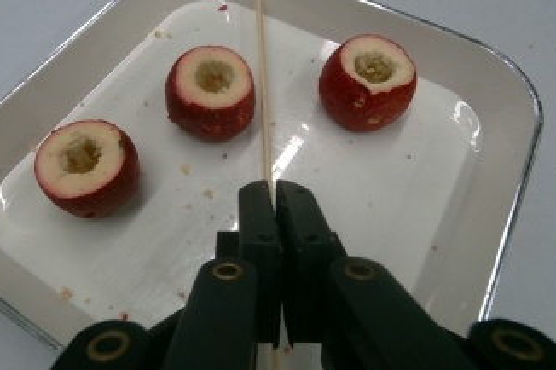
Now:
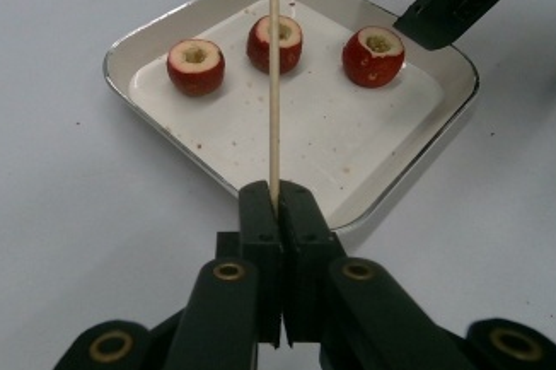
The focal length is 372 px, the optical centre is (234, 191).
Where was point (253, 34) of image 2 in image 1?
[172, 91]
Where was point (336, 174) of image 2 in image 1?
hidden
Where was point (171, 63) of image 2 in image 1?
[43, 183]
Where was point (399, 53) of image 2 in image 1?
[411, 78]
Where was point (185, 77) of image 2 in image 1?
[70, 203]
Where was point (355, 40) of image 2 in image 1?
[337, 66]
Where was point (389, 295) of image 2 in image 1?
on the gripper
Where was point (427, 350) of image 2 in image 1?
on the gripper
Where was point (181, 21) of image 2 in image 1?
[54, 81]
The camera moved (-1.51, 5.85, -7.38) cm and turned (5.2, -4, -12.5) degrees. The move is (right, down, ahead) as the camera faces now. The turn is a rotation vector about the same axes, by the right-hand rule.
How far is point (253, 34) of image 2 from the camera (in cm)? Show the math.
Match in image 1: (172, 91)
Lens distortion: small
Corrected for the turn = (172, 91) rotated by (-5.2, 4, 12.5) degrees = (218, 119)
Disparity in y = 119 - 34 = 85 px
Pixels from centre = 119 - 191 = -72 px
Depth = (focal length * move down - pixels from centre * move ahead) / disparity = (372 * 5.85 - (-72) * (-7.38)) / 85 = (2176.2 - 531.36) / 85 = 1644.84 / 85 = 19.4 cm
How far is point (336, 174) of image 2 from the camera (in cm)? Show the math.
Match in image 1: hidden, so can't triangulate
Estimated depth: about 17.0 cm
